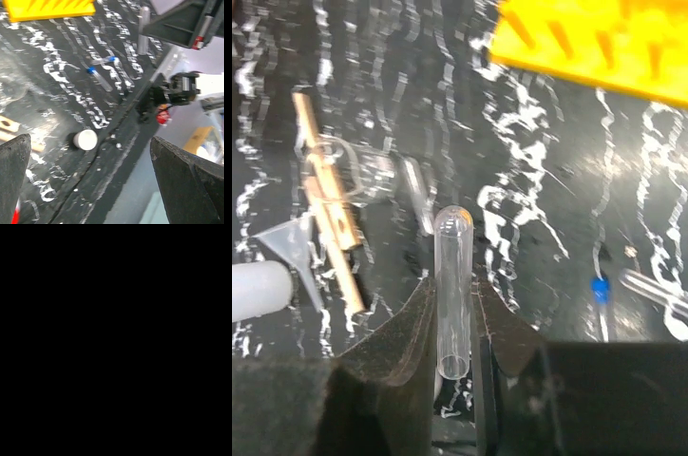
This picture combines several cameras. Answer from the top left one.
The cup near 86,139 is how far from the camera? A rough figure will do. Approximately 17 inches.
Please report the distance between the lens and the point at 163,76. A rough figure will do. Approximately 30 inches.
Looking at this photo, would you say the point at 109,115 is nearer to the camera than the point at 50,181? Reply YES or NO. NO.
